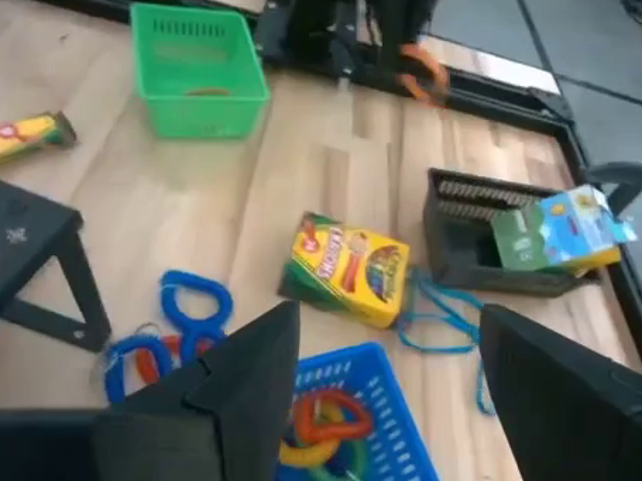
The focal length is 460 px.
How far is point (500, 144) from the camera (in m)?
0.59
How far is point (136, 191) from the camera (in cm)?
39.1
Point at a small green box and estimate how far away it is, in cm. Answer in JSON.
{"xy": [195, 52], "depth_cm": 51.7}
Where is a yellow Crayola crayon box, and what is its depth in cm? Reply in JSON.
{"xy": [346, 268], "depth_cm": 36.9}
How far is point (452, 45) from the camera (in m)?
0.71
